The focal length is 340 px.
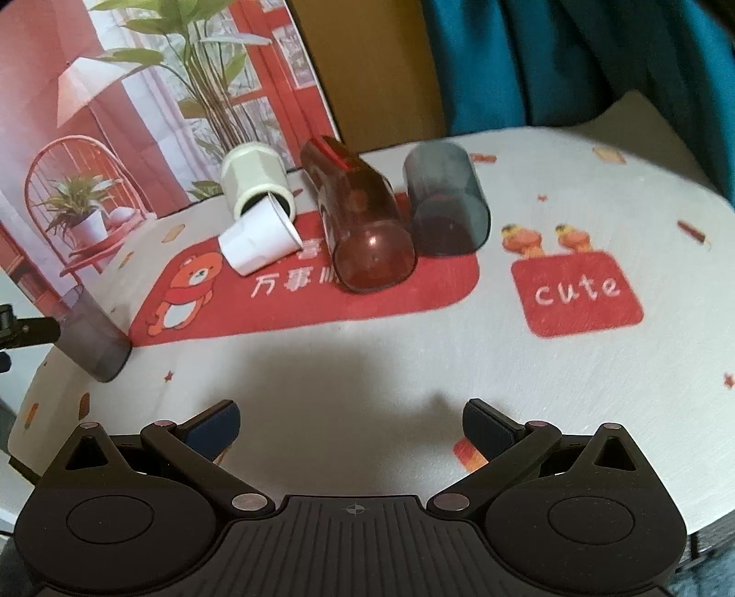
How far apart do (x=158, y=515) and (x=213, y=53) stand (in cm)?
70.7

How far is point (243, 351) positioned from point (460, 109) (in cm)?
43.3

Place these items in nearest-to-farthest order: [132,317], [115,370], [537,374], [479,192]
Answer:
1. [537,374]
2. [479,192]
3. [115,370]
4. [132,317]

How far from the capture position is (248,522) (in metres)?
0.050

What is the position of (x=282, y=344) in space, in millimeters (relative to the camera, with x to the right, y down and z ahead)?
(-63, 19, 269)

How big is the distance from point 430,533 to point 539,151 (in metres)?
0.428

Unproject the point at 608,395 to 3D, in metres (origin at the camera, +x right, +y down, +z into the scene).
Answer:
(0.150, 0.045, 0.166)

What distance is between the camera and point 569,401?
17.4 cm

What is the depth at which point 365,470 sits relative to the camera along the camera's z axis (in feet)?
0.623

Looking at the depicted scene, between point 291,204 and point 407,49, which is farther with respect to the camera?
point 407,49

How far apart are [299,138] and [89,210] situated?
1.659 feet

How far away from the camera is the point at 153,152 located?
53.3 centimetres

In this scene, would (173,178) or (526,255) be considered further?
(173,178)

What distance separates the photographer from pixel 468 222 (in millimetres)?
245

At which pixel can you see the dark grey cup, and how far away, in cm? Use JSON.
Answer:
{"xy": [443, 202], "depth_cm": 23.7}

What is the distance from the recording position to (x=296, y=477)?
0.650 feet

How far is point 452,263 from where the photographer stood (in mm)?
267

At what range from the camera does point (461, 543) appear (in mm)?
45
